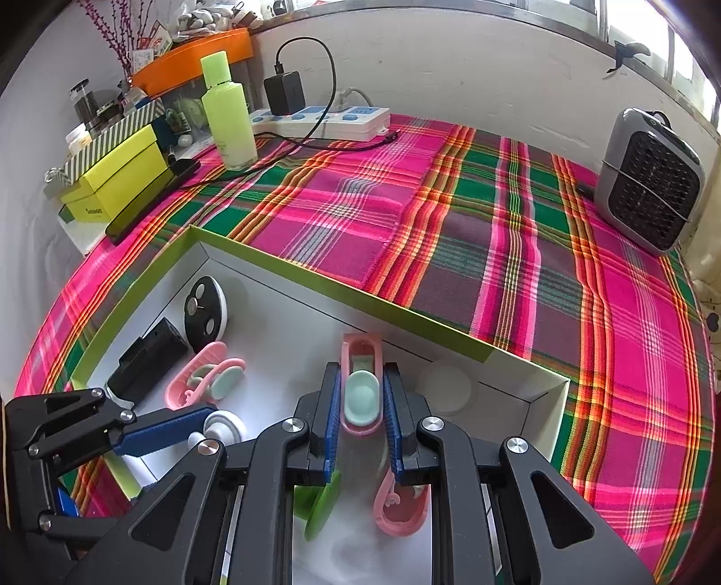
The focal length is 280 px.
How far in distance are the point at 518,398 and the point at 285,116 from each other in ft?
1.394

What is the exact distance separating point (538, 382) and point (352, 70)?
541mm

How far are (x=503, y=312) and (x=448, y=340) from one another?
6.0 centimetres

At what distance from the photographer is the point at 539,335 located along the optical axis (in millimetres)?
136

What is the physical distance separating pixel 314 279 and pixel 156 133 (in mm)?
586

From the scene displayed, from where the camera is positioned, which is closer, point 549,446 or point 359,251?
point 549,446

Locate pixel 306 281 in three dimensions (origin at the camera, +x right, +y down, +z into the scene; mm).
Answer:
(-26, -10, 136)

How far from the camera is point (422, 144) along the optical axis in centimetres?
28.0

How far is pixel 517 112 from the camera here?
31.3 cm

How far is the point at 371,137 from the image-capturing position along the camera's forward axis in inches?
11.60

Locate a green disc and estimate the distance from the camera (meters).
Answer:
(322,509), 0.079 meters

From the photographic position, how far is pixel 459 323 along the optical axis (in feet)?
0.483

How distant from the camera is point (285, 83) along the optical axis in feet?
0.937

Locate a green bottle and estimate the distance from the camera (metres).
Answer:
[228, 117], 0.232 metres

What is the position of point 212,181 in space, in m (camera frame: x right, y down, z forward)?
(-0.174, -0.145, 0.276)

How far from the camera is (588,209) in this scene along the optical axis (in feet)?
0.663

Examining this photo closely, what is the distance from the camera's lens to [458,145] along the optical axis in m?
0.278

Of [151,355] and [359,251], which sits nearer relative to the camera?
[151,355]

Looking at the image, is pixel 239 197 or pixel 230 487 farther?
pixel 239 197
